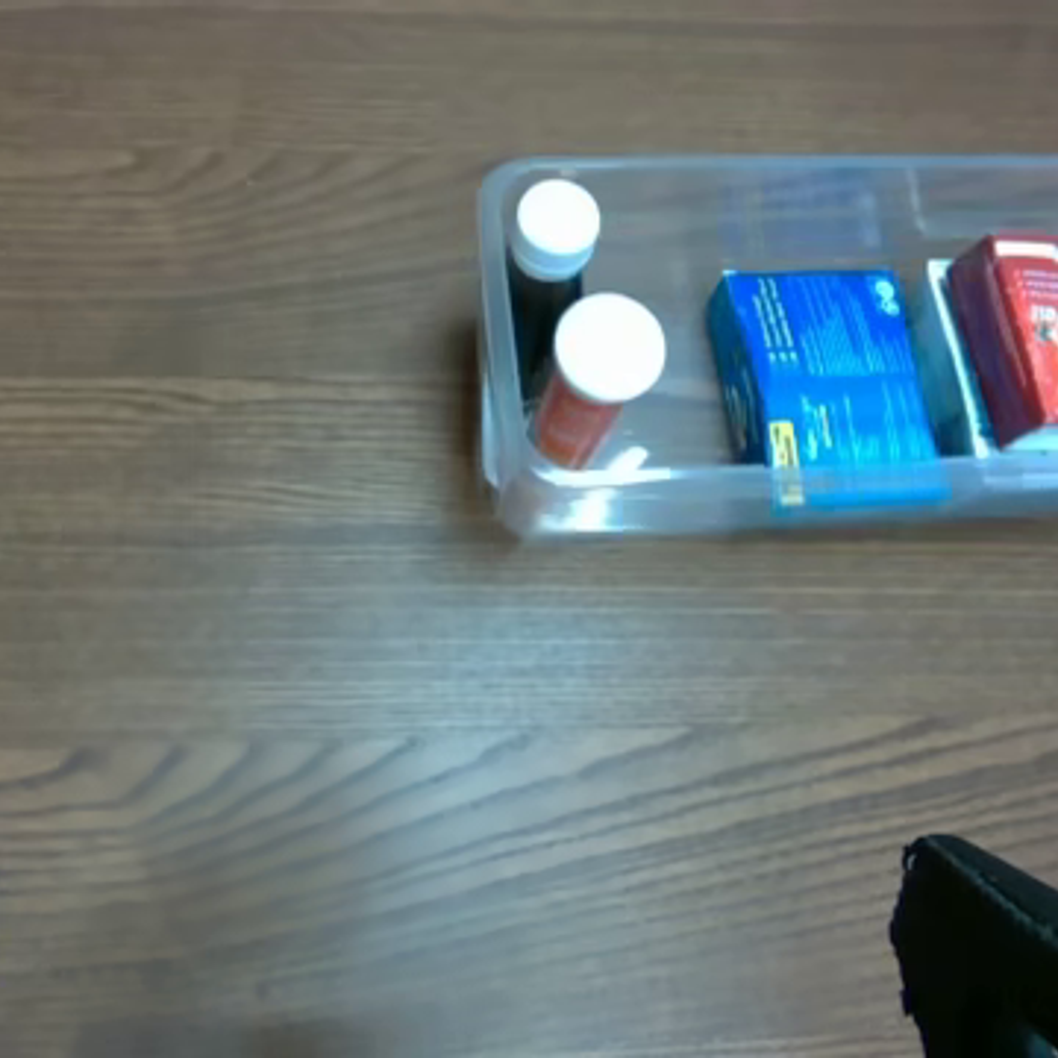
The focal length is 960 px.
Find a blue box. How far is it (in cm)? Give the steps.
Location: (809, 336)
Edges: (726, 411), (916, 372)
Span in the image = √((916 - 726)² + (411 - 372)²) = 194 px
True span ≈ 8.2 cm
Depth = focal length · true span / span in the image = 960 · 8.2 / 194 = 40.6 cm
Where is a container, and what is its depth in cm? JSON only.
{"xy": [706, 216], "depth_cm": 39.1}
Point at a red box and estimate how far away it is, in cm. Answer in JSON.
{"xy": [1053, 318], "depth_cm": 38.7}
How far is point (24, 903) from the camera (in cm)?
35.6
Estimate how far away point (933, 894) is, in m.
0.090
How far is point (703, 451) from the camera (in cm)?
43.8
